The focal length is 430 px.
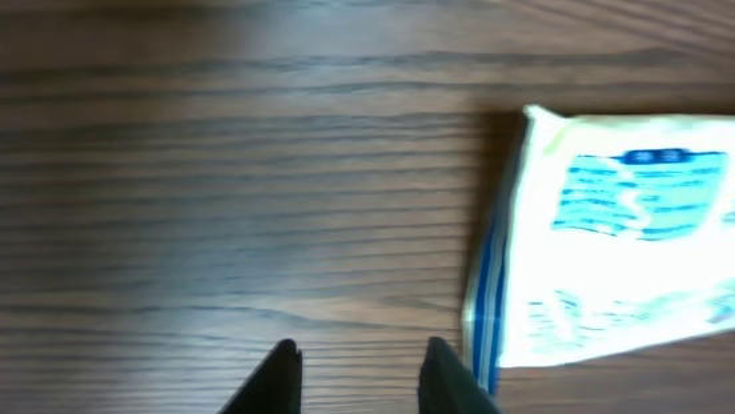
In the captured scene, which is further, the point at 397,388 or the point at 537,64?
the point at 397,388

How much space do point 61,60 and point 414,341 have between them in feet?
0.562

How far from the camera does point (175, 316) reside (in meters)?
0.161

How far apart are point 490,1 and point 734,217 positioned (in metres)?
0.126

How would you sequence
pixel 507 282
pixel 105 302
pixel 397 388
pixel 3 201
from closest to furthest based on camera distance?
pixel 3 201 → pixel 105 302 → pixel 507 282 → pixel 397 388

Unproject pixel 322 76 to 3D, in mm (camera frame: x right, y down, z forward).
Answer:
(-15, -43, 141)

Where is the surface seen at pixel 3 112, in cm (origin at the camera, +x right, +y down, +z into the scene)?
(-10.5, -2.7, 12.0)

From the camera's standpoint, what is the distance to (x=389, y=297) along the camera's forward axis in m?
0.186

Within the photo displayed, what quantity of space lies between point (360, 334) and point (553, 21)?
0.145 m

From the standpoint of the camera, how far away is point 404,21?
5.58 inches

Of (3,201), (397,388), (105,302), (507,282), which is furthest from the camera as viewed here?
(397,388)

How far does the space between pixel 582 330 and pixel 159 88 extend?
0.196m

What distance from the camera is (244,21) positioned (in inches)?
5.06

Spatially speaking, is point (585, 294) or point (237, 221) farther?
point (585, 294)

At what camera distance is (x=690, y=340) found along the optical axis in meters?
0.265

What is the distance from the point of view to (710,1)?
172 mm

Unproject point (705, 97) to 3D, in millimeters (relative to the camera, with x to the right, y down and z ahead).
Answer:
(146, -47, 191)

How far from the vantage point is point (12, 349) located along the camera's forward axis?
0.486 ft

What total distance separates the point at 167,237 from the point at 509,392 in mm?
193

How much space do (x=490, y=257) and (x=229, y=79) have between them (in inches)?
4.82

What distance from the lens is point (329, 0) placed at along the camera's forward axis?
0.133 metres

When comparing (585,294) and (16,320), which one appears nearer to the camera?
(16,320)

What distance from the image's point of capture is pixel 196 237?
0.495 feet
